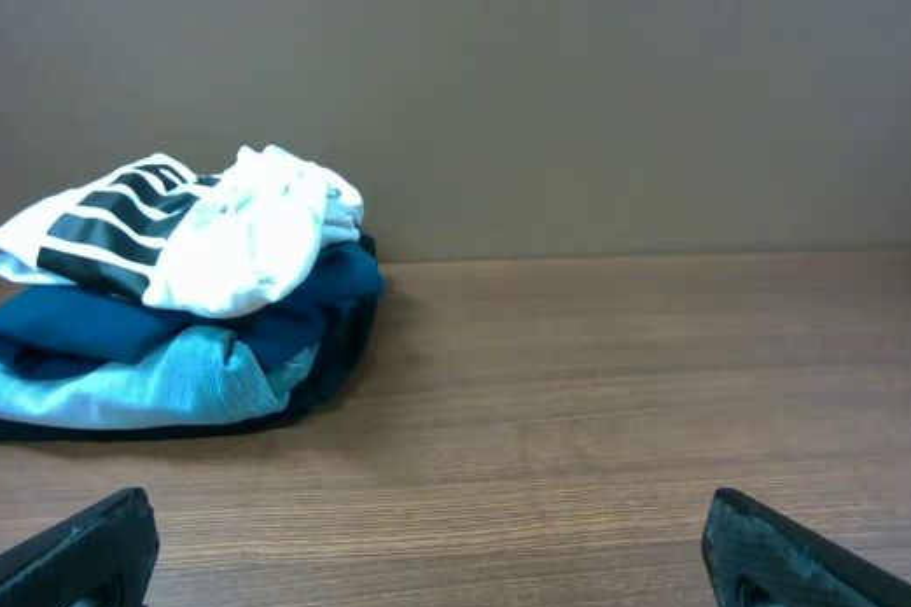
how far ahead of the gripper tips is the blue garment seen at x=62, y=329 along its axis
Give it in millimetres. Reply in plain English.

235 millimetres in the pointing direction.

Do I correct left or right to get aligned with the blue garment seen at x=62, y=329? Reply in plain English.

Looks like left.

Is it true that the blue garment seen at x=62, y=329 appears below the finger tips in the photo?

No.

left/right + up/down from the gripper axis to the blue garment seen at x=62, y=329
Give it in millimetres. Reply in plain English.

It's 228 millimetres to the left and 87 millimetres down in the gripper's frame.

